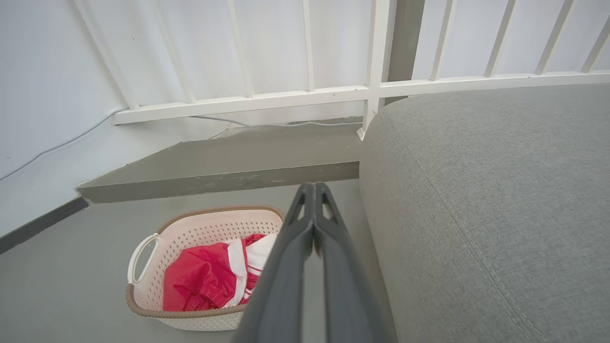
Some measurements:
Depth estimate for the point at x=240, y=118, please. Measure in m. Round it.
About 1.04 meters

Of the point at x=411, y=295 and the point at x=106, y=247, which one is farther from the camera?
The point at x=106, y=247

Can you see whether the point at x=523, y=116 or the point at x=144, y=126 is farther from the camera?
The point at x=144, y=126

